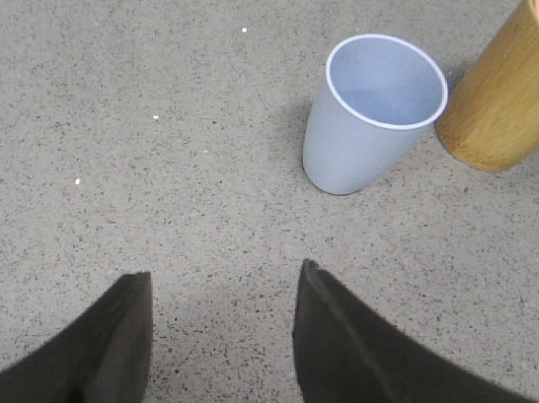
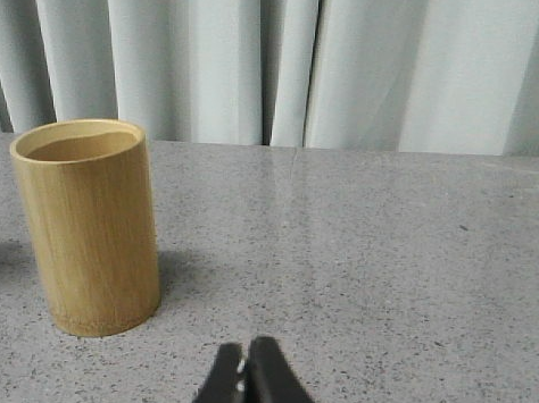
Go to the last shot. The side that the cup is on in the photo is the left.
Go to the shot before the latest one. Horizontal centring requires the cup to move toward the left.
